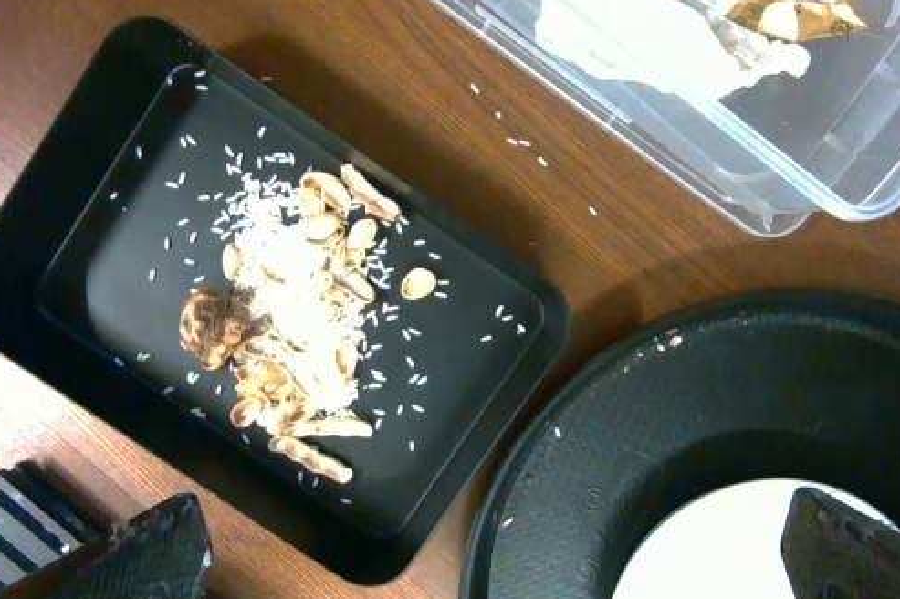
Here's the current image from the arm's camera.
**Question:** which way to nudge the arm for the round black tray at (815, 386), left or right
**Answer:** Right.

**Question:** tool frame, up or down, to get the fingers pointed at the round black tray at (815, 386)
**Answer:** Down.

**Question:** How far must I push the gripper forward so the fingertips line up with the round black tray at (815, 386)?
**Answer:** 213 millimeters.

